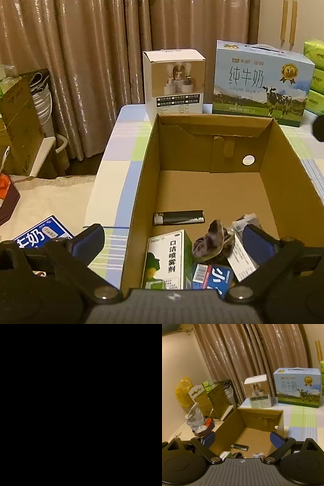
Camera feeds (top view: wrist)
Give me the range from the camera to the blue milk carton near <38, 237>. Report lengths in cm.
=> ~54.4cm
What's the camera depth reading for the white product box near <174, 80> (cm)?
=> ~51.6cm
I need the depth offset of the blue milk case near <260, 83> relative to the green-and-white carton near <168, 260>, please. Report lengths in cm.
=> ~28.6cm
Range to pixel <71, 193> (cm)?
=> ~79.1cm
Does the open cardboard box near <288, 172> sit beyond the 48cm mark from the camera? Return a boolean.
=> false
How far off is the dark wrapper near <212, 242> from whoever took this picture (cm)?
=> ~26.6cm
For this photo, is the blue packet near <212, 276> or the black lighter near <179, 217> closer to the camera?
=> the blue packet
